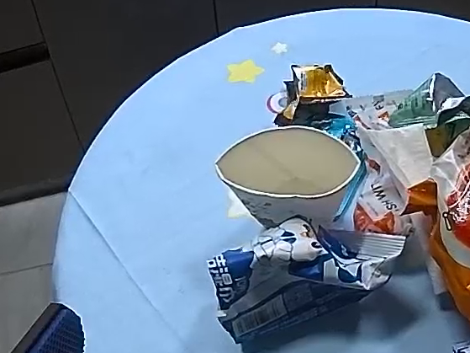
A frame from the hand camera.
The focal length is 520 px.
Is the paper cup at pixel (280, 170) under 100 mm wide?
Yes.
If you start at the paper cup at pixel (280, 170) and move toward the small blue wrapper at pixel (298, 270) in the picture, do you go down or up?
down
